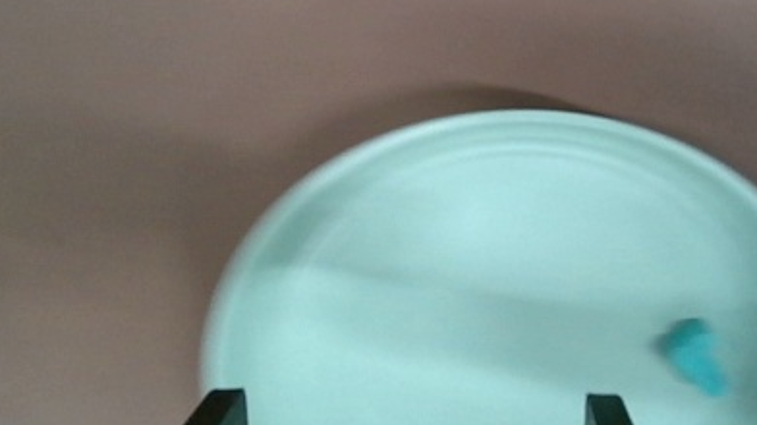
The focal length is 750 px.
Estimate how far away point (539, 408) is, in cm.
26.0
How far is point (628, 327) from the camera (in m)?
0.25
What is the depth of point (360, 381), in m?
0.26
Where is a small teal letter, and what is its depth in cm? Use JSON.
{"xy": [696, 354], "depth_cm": 24.5}
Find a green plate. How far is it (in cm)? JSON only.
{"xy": [485, 286], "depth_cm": 24.5}
